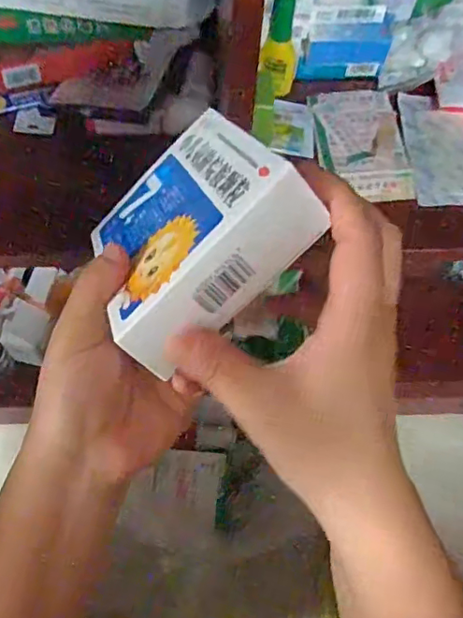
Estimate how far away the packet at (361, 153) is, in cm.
54.7
